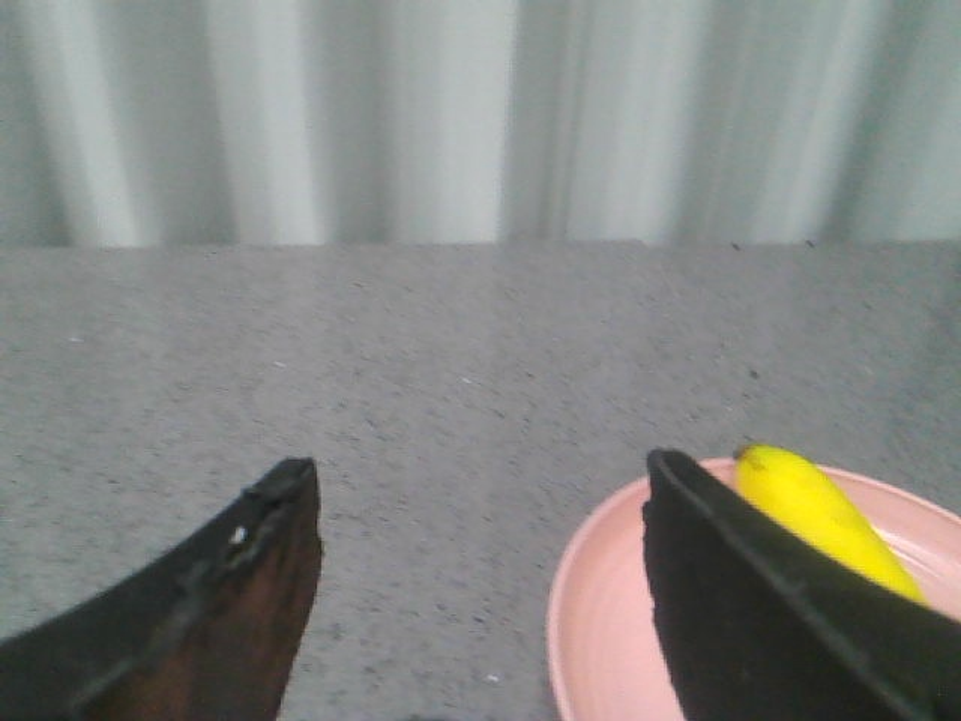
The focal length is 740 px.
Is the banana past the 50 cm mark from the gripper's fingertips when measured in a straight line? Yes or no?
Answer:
no
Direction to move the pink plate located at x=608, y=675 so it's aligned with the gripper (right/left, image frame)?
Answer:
left
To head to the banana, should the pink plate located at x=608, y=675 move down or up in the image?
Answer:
up
